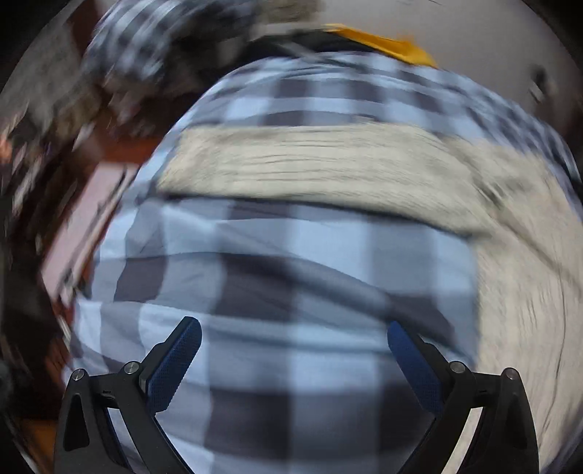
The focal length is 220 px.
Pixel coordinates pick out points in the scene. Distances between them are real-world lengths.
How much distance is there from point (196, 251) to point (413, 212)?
0.243 meters

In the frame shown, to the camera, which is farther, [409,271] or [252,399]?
[409,271]

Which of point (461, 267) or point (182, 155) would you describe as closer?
point (461, 267)

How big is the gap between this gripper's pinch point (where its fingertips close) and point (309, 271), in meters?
0.065

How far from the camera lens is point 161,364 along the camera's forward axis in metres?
0.068

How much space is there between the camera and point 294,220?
244mm

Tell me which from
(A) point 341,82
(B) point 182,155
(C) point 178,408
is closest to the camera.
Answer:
(C) point 178,408

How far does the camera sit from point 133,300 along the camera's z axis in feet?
0.682

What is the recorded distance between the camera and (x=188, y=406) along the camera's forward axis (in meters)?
0.162

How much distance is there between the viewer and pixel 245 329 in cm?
18.8

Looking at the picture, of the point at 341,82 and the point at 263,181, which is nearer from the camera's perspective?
the point at 263,181

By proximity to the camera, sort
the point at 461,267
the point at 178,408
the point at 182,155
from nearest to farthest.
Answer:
the point at 178,408
the point at 461,267
the point at 182,155

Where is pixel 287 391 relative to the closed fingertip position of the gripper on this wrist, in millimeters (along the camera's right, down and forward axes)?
(-7, 87, 40)

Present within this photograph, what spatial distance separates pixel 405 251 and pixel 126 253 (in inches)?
13.31

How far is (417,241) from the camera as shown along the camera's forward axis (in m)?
0.225

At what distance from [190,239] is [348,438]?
25.5cm

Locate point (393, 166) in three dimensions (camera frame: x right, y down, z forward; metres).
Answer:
(0.129, -0.113, 0.261)

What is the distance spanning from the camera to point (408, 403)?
15.7 cm

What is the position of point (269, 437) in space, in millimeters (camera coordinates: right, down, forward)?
(-23, 167, 152)

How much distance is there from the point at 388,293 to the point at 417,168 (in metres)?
0.180

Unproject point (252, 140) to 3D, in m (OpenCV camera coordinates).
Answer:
(-0.063, -0.168, 0.303)

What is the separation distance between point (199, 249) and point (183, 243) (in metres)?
0.024

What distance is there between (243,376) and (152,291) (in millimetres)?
138

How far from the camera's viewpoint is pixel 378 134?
0.959 ft

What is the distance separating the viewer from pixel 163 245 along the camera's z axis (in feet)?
0.755

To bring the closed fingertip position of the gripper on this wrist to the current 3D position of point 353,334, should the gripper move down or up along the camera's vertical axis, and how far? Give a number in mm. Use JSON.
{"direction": "down", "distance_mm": 37}

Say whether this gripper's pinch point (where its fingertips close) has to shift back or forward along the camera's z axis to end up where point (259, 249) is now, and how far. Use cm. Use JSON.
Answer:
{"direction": "forward", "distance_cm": 7.1}
